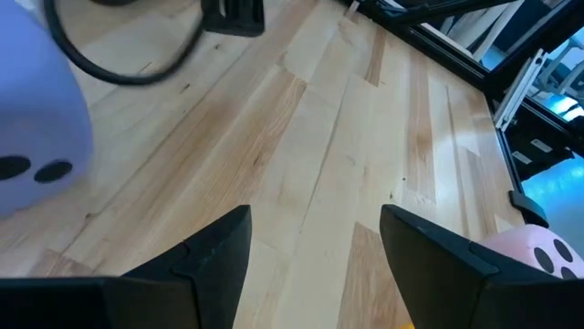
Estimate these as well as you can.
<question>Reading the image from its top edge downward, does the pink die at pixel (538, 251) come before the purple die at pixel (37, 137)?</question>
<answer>no</answer>
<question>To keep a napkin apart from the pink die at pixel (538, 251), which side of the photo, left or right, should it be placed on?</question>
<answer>left</answer>
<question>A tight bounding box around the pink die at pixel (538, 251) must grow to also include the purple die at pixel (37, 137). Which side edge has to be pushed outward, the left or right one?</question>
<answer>left</answer>
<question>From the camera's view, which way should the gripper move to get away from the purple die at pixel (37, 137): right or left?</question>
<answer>right</answer>
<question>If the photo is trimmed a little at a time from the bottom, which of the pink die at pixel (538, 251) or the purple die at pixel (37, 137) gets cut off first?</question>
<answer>the pink die</answer>
